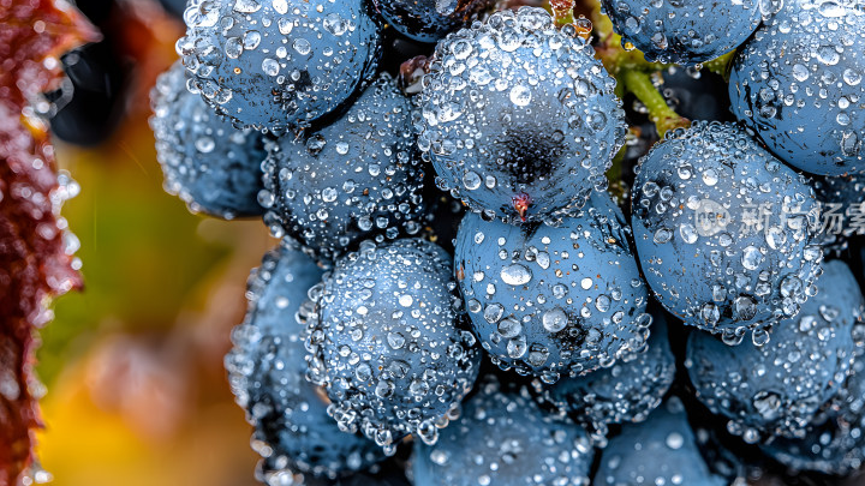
sensor-to-grape stem @ (652, 101) distance (inches):
3.4
farther target (the spot at (4, 120), the spot at (375, 201)):
spot at (4, 120)
the dark blue grape @ (520, 118) depth value (inches):
2.9
the spot at (494, 48) depth estimate (inches):
3.0
the spot at (494, 48) to the spot at (4, 120) straight line (inches):
2.2
the spot at (555, 172) depth estimate (inches):
3.0
